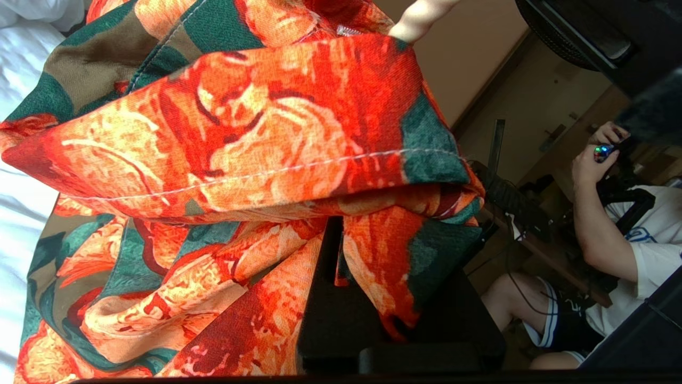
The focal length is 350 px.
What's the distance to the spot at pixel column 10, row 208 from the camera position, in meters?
0.448
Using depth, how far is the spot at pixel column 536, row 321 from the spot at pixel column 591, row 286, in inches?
11.7
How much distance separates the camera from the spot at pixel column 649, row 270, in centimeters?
84.0
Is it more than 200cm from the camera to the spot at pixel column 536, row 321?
no
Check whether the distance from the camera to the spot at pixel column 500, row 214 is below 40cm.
no
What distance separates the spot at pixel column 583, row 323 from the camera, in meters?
1.069
